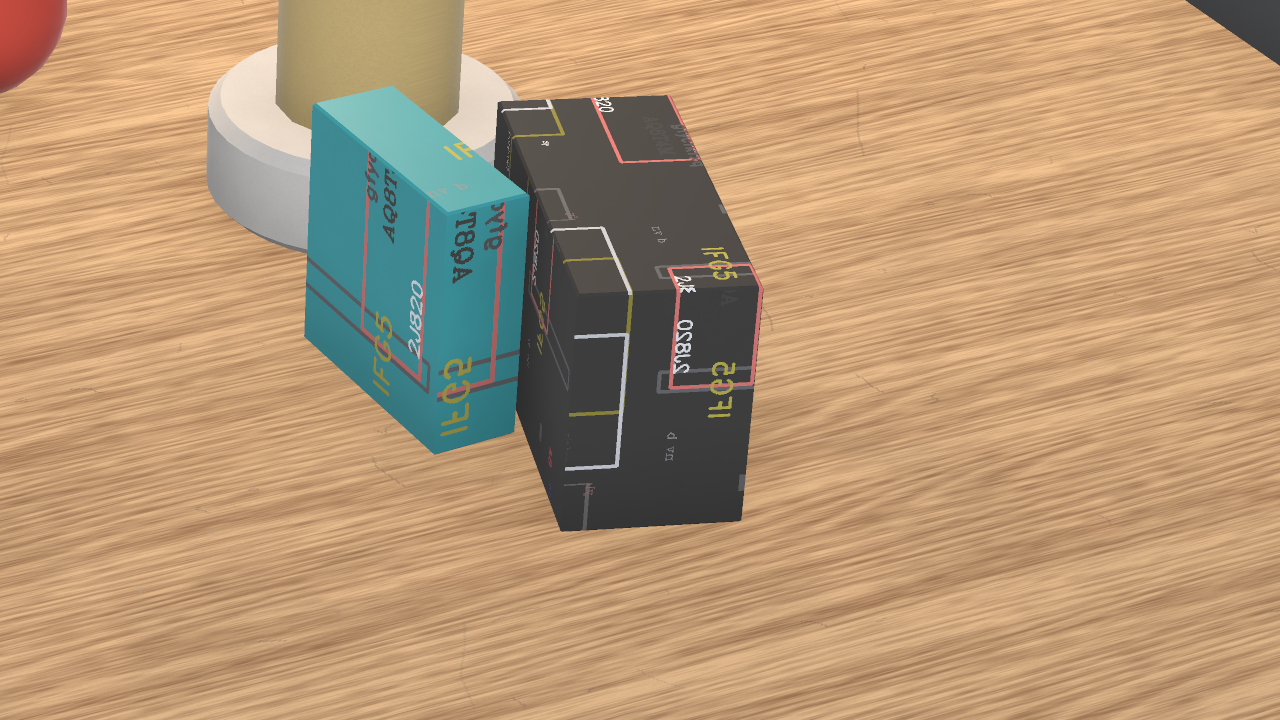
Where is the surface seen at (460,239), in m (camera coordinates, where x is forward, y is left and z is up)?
(1.299, 0.053, 0.036)

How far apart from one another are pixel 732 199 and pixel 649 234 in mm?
200

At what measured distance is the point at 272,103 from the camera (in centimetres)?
145.3

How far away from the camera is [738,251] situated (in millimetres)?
1290

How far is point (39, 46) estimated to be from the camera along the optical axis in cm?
149.6

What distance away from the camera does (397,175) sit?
4.305ft

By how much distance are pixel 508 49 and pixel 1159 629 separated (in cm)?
40.8

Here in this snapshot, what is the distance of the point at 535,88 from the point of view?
155.4 cm

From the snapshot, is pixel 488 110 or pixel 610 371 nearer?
pixel 610 371

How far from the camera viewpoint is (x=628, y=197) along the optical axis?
51.74 inches

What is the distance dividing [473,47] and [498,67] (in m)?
0.018

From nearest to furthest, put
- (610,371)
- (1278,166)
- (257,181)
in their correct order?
(610,371)
(257,181)
(1278,166)

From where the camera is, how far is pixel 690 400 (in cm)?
128.7

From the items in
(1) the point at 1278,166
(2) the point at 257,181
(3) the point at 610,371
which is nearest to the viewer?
(3) the point at 610,371

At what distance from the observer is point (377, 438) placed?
1.341 meters

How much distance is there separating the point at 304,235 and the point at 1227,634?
34.2 cm

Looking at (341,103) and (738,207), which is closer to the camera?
(341,103)

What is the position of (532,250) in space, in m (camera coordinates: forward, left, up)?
(1.322, 0.033, 0.033)

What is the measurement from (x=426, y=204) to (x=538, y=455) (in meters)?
0.087

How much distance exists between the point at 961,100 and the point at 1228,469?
254 millimetres

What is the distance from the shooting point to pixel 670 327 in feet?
4.176

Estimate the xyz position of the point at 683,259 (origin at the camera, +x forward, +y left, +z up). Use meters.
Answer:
(1.283, -0.013, 0.030)
